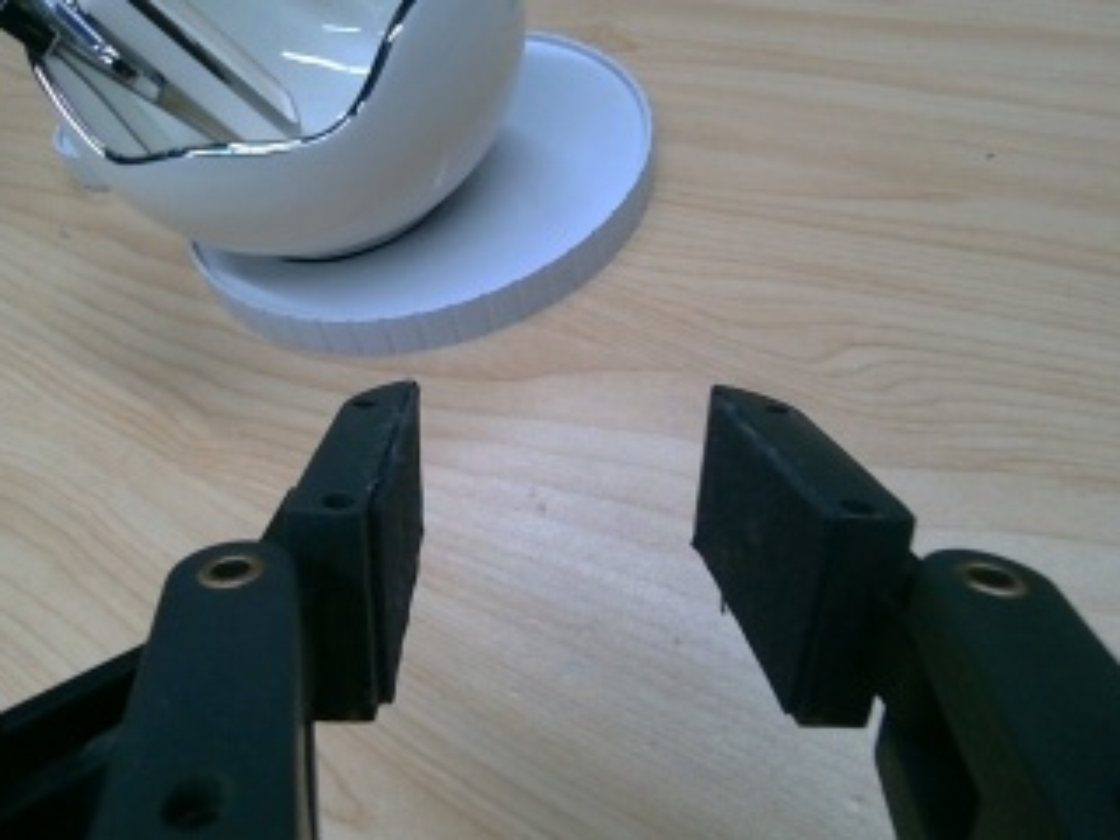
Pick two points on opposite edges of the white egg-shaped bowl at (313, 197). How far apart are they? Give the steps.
Real span ≈ 11.2 cm
Edges: (93, 173), (504, 106)
Span in the image = sqrt((504 - 93)^2 + (173 - 106)^2) = 416 px
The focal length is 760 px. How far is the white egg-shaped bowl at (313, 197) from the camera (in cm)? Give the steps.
Distance = focal length * real span / span in the image = 760 * 11.2 / 416 = 20.5 cm
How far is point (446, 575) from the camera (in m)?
0.184
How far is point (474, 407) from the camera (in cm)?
21.4
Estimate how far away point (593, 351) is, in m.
0.219
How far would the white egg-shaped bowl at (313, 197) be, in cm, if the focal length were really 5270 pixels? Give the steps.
Distance = focal length * real span / span in the image = 5270 * 11.2 / 416 = 141.9 cm
